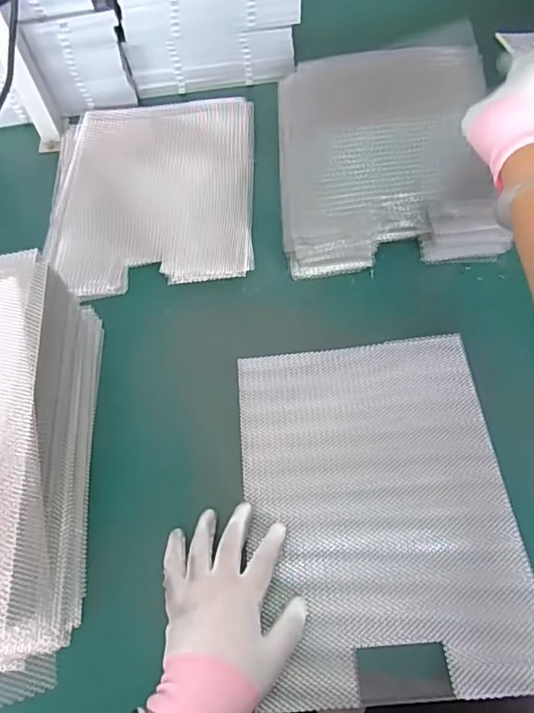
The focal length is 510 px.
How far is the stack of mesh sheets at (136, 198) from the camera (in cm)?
69.9
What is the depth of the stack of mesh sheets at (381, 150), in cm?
66.3
